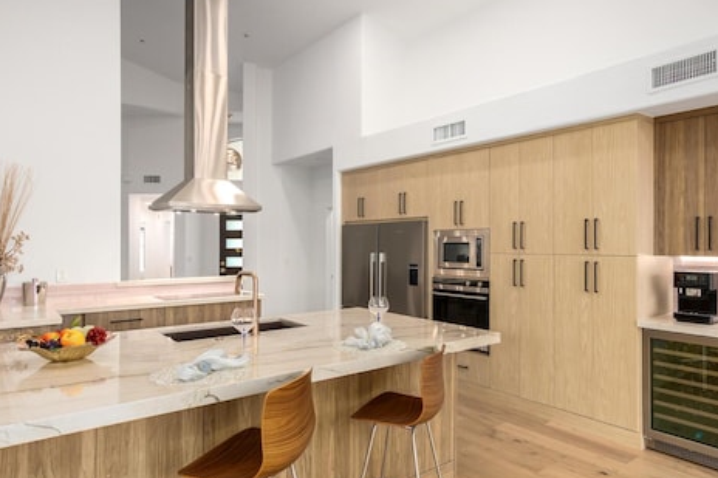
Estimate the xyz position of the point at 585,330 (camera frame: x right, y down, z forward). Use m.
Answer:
(1.65, 0.66, 3.61)

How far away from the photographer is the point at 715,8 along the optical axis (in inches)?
130

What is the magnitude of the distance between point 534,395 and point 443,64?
3507mm

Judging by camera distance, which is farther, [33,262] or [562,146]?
[33,262]

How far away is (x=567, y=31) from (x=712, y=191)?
1.89 meters

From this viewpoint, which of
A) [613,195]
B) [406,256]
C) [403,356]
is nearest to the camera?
[403,356]

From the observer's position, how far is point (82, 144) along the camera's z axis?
15.7 feet

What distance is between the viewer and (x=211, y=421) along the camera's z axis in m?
2.14

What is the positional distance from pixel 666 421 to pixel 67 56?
5501 mm

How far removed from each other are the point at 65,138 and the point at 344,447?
3794 millimetres

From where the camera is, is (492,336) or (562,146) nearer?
(492,336)

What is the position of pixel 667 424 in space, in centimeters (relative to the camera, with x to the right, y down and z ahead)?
(199, 120, 316)

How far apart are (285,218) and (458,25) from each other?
3.67 m

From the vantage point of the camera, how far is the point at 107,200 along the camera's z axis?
15.9 feet

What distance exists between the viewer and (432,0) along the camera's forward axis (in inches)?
200

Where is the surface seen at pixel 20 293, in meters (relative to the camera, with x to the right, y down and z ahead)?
(-2.74, 0.44, 4.49)

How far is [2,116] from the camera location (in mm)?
4508

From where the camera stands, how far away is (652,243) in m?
3.45

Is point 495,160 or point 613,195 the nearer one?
point 613,195

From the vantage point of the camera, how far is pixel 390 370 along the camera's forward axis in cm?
276

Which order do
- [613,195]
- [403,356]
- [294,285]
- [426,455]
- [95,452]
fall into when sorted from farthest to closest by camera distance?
[294,285] > [613,195] > [426,455] > [403,356] > [95,452]

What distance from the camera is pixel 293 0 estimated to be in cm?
559

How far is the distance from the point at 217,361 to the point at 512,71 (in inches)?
157
